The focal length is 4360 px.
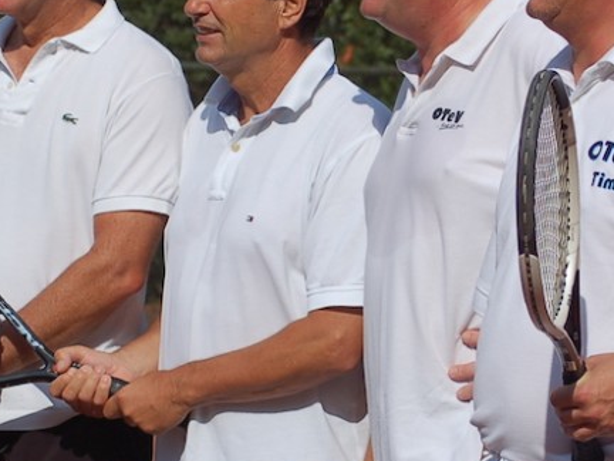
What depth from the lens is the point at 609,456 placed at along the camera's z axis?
5464 millimetres

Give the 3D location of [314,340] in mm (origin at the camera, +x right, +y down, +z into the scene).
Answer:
(12, 170, 6727)

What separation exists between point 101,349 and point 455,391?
1.40 m

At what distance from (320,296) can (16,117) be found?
3.16ft

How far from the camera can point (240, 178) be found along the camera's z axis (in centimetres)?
700

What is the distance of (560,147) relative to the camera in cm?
542

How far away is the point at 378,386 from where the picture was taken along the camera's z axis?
6430 mm

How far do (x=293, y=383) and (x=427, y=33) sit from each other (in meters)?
0.62

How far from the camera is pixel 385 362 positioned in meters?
6.39

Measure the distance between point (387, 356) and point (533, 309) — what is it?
1.25 metres

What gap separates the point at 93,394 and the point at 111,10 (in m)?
1.04

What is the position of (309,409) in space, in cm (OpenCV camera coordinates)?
(0, 29, 710)

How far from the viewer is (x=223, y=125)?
728 cm

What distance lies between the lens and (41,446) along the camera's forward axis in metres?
7.50

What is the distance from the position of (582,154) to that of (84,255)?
197cm

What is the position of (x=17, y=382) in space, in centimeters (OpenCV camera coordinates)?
(-46, 24, 699)

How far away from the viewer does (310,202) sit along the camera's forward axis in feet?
22.5

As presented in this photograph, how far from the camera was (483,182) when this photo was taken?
20.7 ft
